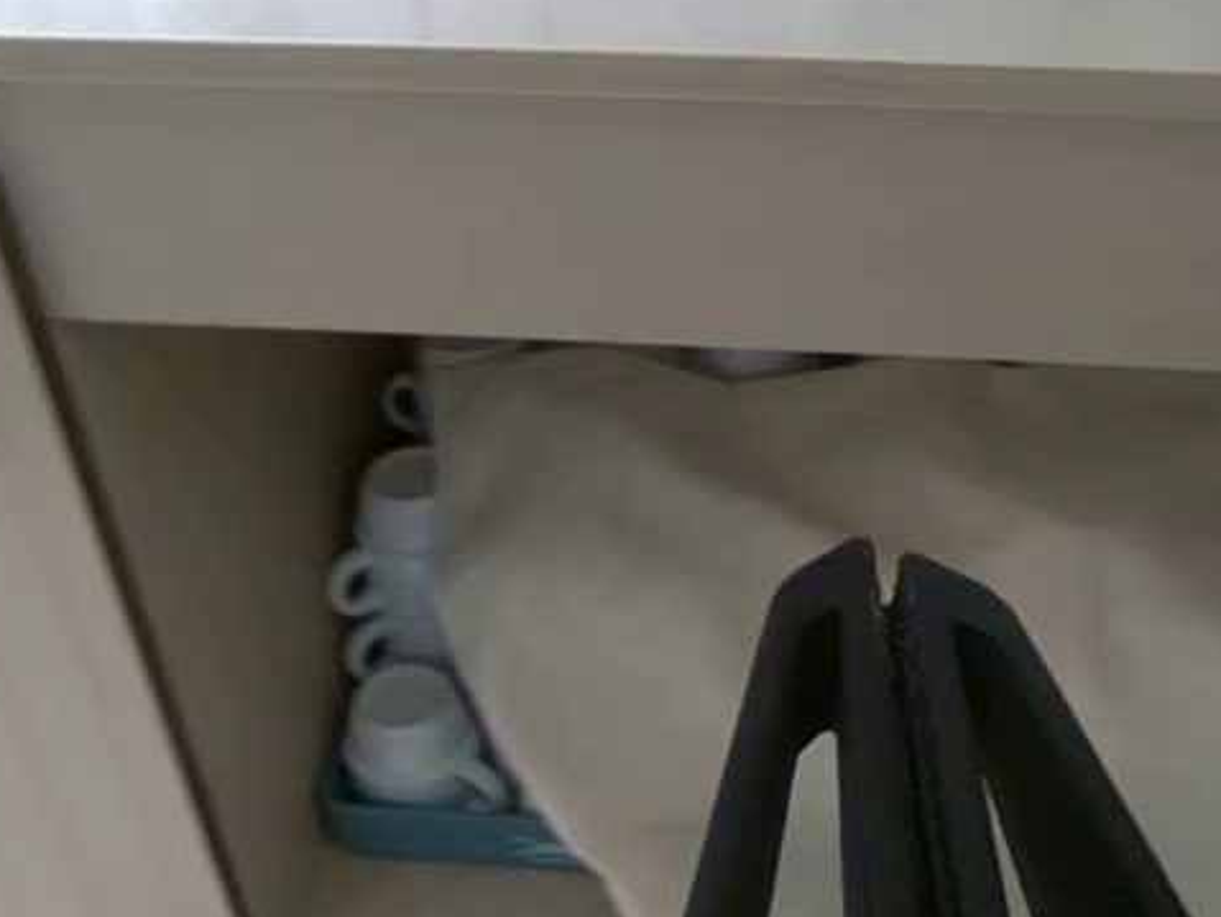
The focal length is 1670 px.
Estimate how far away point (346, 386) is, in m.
0.912
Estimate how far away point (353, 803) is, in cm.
89.8
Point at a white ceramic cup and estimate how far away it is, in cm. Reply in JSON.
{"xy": [417, 762], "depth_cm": 88.7}
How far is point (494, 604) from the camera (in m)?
0.838
